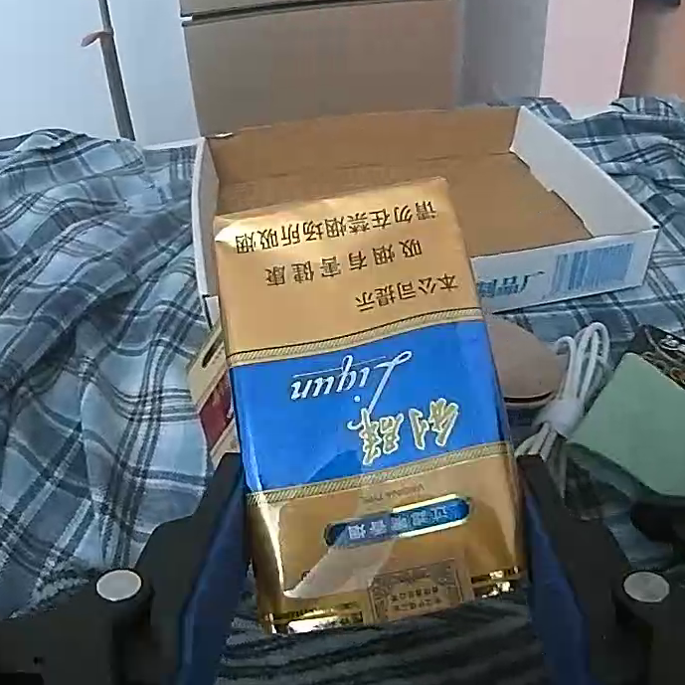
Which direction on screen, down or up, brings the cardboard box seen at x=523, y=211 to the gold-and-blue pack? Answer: down
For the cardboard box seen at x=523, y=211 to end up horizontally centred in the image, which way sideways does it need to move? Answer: left
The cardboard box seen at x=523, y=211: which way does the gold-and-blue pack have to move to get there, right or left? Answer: right
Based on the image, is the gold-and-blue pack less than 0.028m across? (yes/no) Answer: no
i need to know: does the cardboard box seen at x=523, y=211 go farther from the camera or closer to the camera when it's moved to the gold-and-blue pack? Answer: closer
